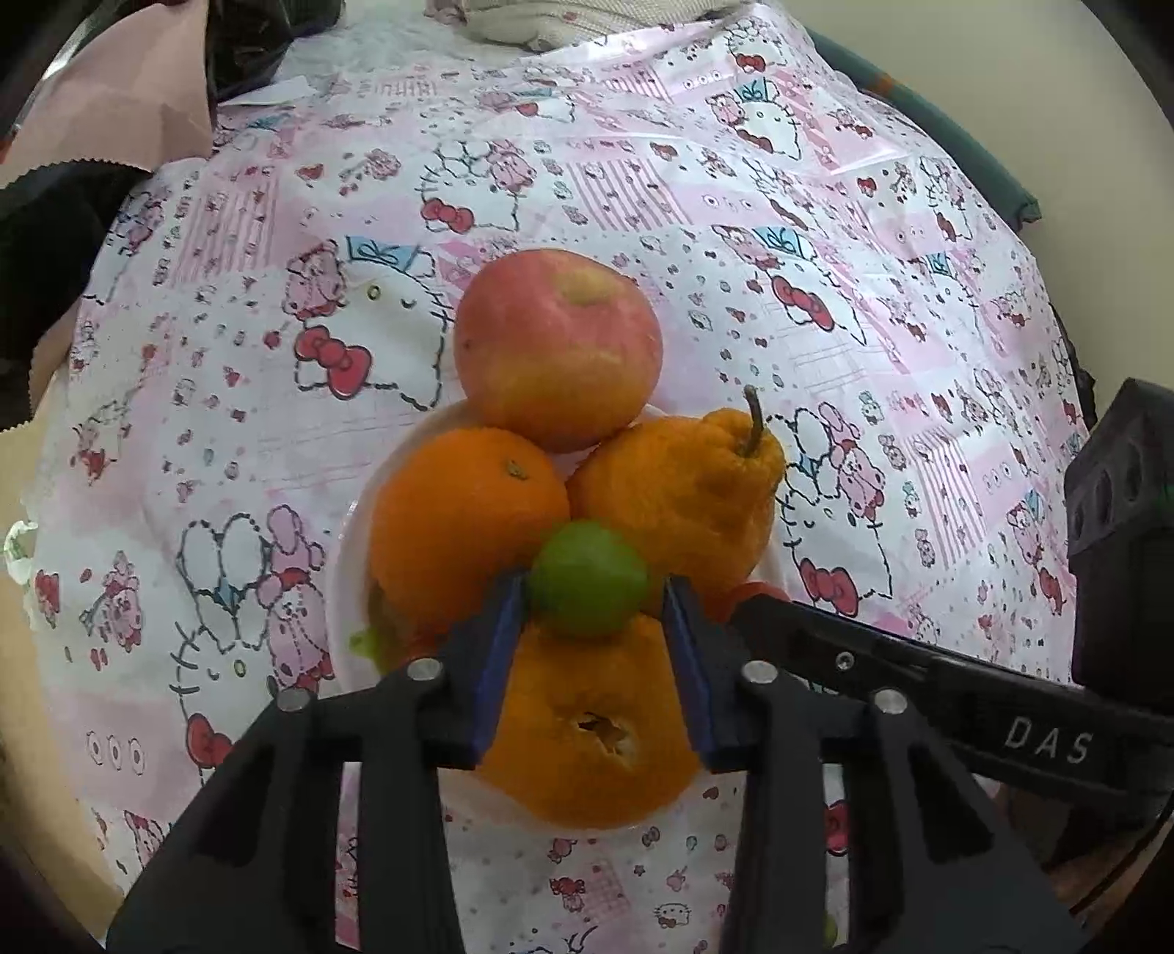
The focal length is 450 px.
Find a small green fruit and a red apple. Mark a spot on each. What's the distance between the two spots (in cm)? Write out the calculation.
Small green fruit: at (588, 577), depth ~ 11.3 cm
Red apple: at (558, 346), depth ~ 14.0 cm
Gap across the image ~ 6.7 cm
Depth gap = 14.0 - 11.3 = 2.7 cm
Total distance = sqrt(gap across the image**2 + depth gap**2) = sqrt(6.7**2 + 2.7**2) = 7.2 cm
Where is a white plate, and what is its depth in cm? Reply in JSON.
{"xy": [345, 588], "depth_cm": 15.4}
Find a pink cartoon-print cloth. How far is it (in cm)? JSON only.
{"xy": [808, 257], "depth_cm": 34.6}
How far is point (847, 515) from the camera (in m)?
0.252
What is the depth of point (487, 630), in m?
0.090
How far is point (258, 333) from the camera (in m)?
0.201
